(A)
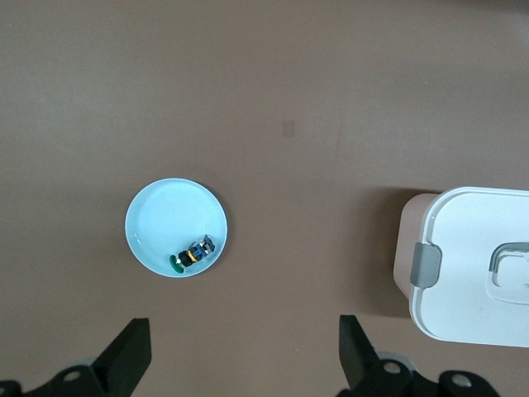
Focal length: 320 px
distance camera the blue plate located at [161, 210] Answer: 59.1 centimetres
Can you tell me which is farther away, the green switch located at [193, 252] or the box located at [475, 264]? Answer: The green switch
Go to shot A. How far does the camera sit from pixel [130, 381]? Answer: 12.8 centimetres
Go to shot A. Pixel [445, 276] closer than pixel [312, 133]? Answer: Yes
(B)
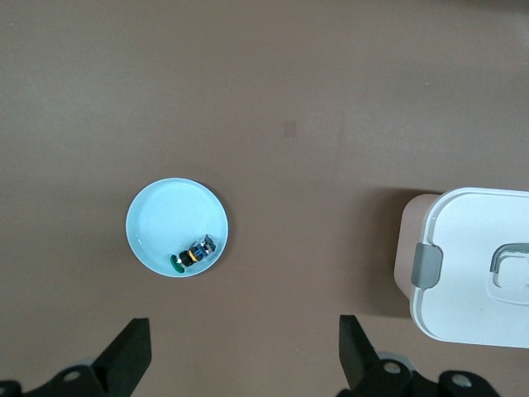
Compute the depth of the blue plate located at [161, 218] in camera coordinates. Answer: 59.3 centimetres
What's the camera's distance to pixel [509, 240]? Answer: 45.2 centimetres
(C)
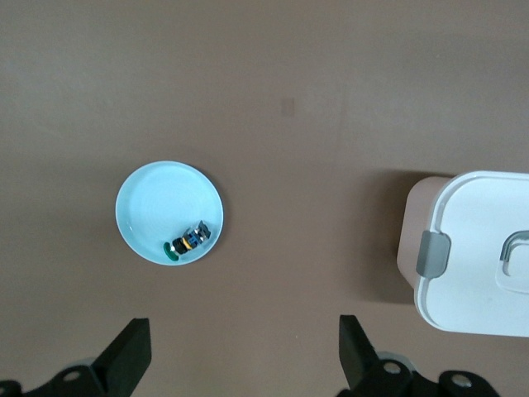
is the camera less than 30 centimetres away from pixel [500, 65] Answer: No
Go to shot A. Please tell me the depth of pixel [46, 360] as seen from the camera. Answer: 62.7 centimetres
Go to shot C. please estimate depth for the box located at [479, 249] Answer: 42.7 centimetres
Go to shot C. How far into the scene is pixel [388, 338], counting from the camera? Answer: 62.8 centimetres
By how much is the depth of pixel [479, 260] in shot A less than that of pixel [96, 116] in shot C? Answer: 7.7 centimetres
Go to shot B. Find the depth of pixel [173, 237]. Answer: 59.8 centimetres
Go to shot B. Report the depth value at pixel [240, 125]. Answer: 57.6 centimetres
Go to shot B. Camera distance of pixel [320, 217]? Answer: 60.2 centimetres
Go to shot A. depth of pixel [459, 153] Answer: 59.1 centimetres
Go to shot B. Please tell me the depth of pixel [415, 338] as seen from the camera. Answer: 63.8 centimetres
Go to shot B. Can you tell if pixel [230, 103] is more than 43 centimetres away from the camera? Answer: Yes
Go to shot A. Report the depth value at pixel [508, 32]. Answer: 56.4 centimetres
